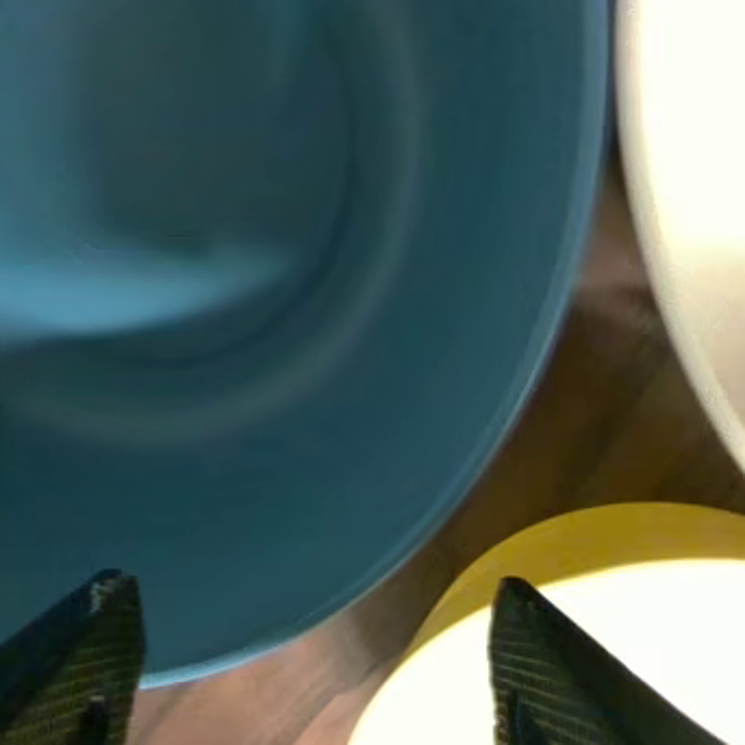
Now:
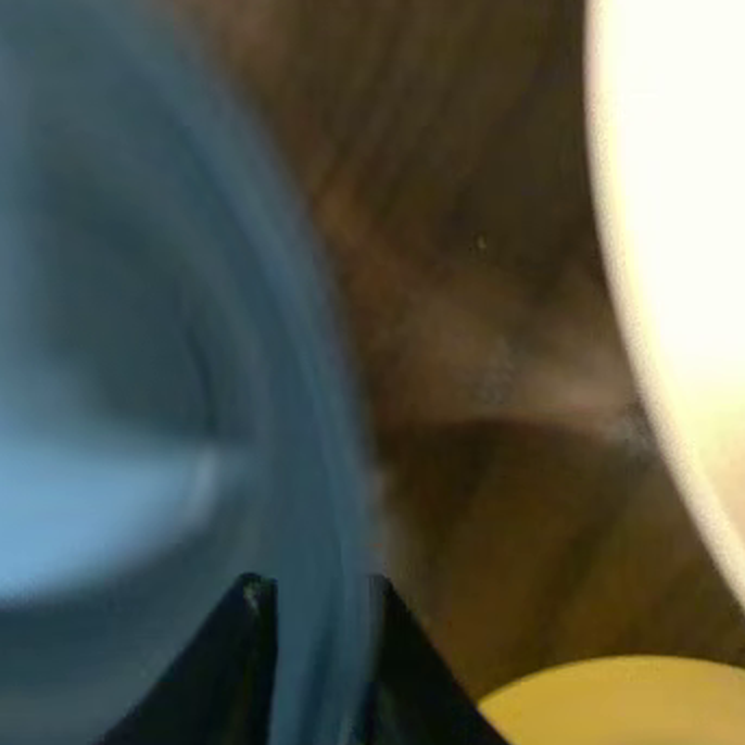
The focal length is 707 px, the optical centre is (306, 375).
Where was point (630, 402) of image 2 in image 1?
[650, 302]
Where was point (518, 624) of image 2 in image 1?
[541, 498]
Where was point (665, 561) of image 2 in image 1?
[674, 442]
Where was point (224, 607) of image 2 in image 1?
on the gripper
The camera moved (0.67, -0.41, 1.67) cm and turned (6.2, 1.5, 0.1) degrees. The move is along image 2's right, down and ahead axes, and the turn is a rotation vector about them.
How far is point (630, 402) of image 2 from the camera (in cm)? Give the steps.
Match in image 1: (650, 302)
Lens distortion: small
Without the rotation = (650, 302) rotated by (-6.2, -1.5, -0.1) degrees = (626, 379)
Parallax in y = 379 − 402 = -23 px
Pixels from centre = 379 − 375 = 4 px
Depth = (focal length × move down − pixels from centre × move ahead) / parallax = (707 × (-0.41) − 4 × 1.67) / (-23) = (-289.87 − 6.68) / (-23) = -296.55 / (-23) = 12.9 cm
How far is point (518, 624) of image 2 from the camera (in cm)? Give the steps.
Match in image 1: (541, 498)
Lens distortion: small
Without the rotation = (541, 498) rotated by (-6.2, -1.5, -0.1) degrees = (526, 577)
Parallax in y = 577 − 624 = -47 px
Pixels from centre = 577 − 375 = 202 px
Depth = (focal length × move down − pixels from centre × move ahead) / parallax = (707 × (-0.41) − 202 × 1.67) / (-47) = (-289.87 − 337.34) / (-47) = -627.21 / (-47) = 13.3 cm
